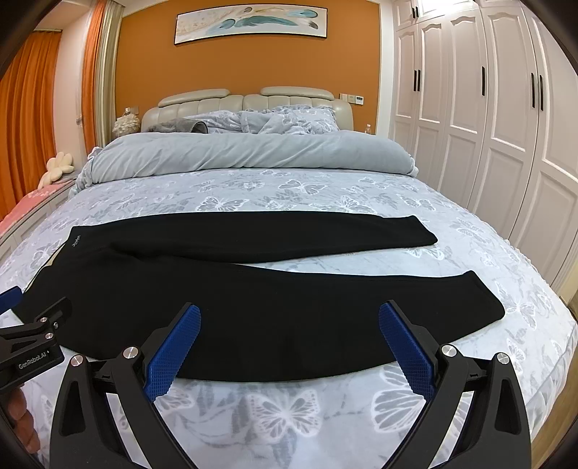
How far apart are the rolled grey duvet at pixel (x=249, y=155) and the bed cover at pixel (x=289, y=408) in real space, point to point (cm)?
89.4
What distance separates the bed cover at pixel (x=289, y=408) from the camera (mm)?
169
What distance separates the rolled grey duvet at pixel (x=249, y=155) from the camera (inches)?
34.5
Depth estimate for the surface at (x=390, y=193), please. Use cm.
68.9
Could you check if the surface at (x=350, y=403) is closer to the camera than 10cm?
no
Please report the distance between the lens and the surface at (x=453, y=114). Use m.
1.105
